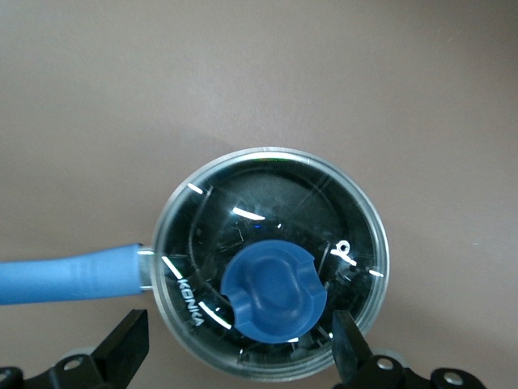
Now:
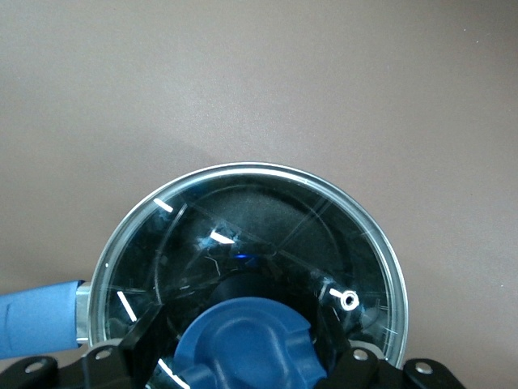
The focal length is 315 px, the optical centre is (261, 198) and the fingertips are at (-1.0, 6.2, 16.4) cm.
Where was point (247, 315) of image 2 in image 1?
[269, 254]
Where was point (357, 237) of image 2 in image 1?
[352, 207]
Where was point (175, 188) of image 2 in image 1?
[205, 172]
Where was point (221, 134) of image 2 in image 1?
[238, 127]
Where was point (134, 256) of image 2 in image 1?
[176, 230]
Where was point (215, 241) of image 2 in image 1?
[237, 215]
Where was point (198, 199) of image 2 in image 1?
[222, 182]
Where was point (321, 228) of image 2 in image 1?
[323, 200]
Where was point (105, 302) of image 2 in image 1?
[159, 265]
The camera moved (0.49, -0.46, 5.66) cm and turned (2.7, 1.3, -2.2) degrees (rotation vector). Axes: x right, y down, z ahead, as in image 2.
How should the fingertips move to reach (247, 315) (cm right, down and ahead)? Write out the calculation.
Same point in image 1: (269, 254)
Lens distortion: small
Corrected for the turn = (269, 254) rotated by (-2.7, -1.3, 2.2) degrees = (259, 270)
Disparity in y = 270 − 315 = -45 px
Pixels from centre = 270 − 198 = 72 px
Depth = (focal length × move down − pixels from centre × move ahead) / disparity = (315 × (-0.46) − 72 × 5.66) / (-45) = (-144.9 − 407.52) / (-45) = -552.42 / (-45) = 12.3 cm
Right of the camera = (x − centre x) × depth / focal length = (247 − 261) × 12.3 / 315 = -0.5 cm
Down from the camera = (y − centre y) × depth / focal length = (315 − 198) × 12.3 / 315 = 4.6 cm
From the fingertips = (right, down, depth) − fingertips = (-0.5, 4.6, 12.3) − (-1.0, 6.2, 16.4) = (0.5, -1.6, -4.1) cm
Would closing now pinch that exact spot? no
